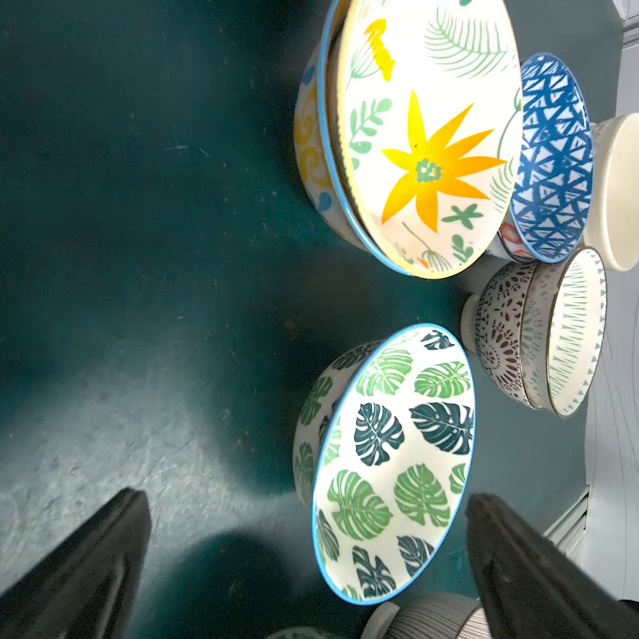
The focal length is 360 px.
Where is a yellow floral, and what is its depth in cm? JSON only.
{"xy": [436, 163], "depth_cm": 19.2}
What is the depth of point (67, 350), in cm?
12.3
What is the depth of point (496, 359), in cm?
24.8
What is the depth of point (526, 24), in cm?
33.6
